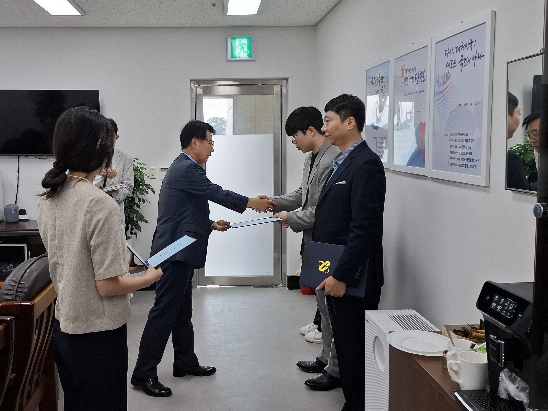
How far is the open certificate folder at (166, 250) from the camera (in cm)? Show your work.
Endpoints: (127, 248), (196, 239)
Actual size ≈ 29.6 cm
Size in pixels = √((196 − 127)² + (248 − 239)²) = 70 px
Focal length ≈ 500 px
Distance = focal length × actual size / size in pixels = 500 × 29.6 / 70 = 211.4 cm
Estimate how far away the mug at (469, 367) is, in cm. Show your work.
Endpoints: (447, 369), (487, 369)
Actual size ≈ 12.6 cm
Size in pixels = 487 − 447 = 40 px
Distance = focal length × actual size / size in pixels = 500 × 12.6 / 40 = 157.5 cm
